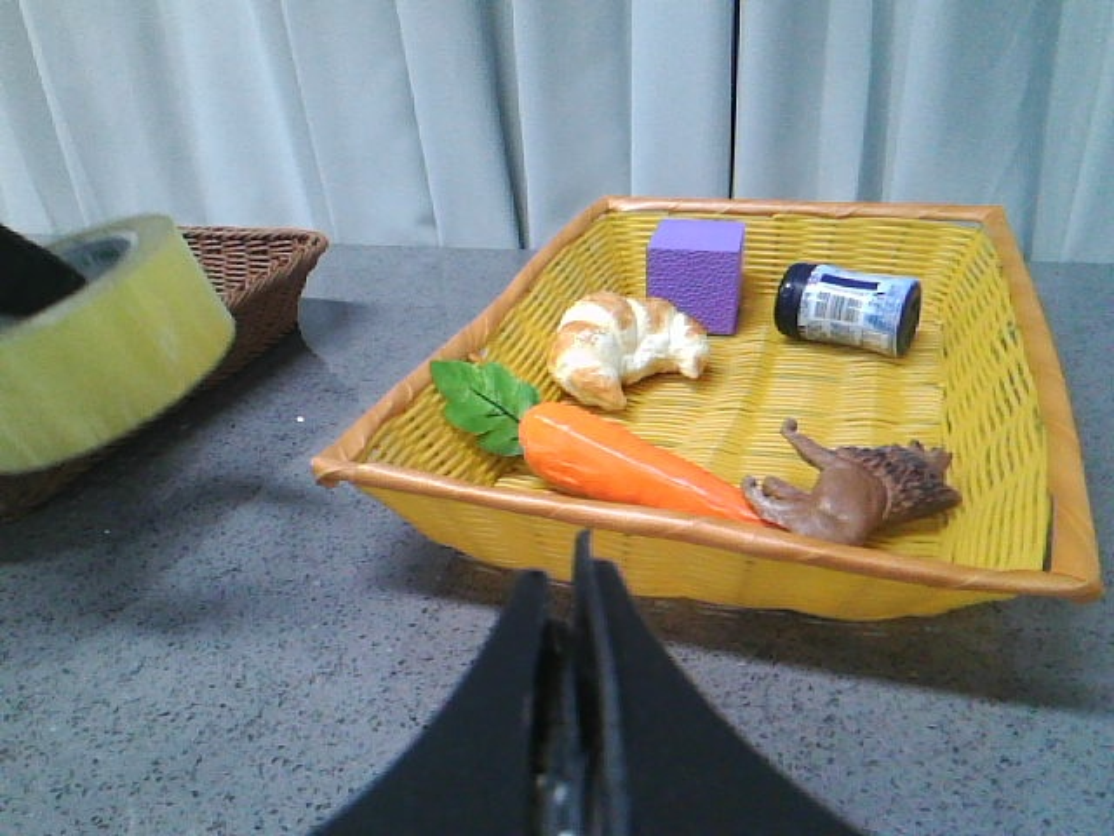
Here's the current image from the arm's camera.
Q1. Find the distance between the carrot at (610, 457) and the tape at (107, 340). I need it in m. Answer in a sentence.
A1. The 3D distance between the carrot at (610, 457) and the tape at (107, 340) comes to 0.21 metres.

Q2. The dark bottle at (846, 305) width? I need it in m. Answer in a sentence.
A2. The real width of the dark bottle at (846, 305) is roughly 0.05 metres.

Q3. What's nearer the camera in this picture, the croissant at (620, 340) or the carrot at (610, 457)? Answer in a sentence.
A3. Depth-wise, of the croissant at (620, 340) and the carrot at (610, 457), the nearer is the carrot.

